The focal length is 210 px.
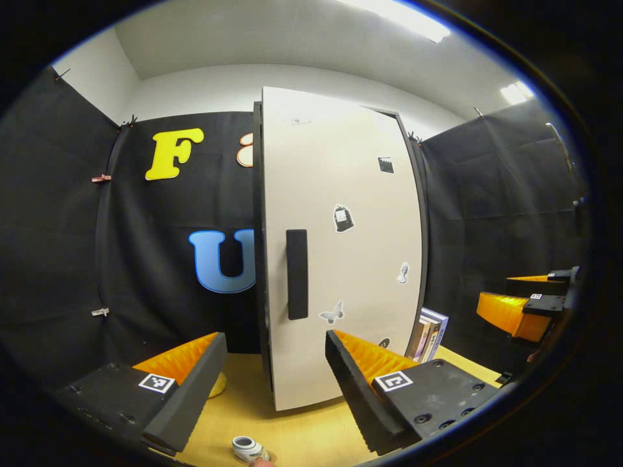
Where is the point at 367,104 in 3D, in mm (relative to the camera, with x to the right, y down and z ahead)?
(378, -861, 982)

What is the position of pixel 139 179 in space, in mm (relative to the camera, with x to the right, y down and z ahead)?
(-779, -297, 684)

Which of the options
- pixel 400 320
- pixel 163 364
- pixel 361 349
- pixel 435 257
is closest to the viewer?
pixel 163 364

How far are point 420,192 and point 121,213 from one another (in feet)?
3.66

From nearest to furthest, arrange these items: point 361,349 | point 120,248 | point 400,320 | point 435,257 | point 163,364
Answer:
point 163,364
point 361,349
point 400,320
point 120,248
point 435,257

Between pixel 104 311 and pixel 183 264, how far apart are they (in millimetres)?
506

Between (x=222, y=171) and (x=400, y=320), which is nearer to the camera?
(x=400, y=320)

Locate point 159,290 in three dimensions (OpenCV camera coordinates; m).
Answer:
(-0.647, 0.290, 0.691)

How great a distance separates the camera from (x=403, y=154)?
1.327ft

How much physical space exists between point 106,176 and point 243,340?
1.12 metres

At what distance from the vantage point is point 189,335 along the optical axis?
72.2 centimetres

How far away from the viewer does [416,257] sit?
39.8 cm

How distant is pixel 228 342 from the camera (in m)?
0.77

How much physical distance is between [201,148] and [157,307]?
0.86 m

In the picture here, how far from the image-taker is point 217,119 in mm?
816

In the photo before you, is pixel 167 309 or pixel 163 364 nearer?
pixel 163 364

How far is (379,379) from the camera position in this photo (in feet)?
0.23

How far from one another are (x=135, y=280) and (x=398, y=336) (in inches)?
39.83

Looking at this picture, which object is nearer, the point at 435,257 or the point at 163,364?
the point at 163,364

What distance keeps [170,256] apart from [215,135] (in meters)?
0.68

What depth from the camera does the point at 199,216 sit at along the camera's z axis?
77.4 cm

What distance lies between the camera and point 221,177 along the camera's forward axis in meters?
0.81

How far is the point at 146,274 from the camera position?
2.214 feet
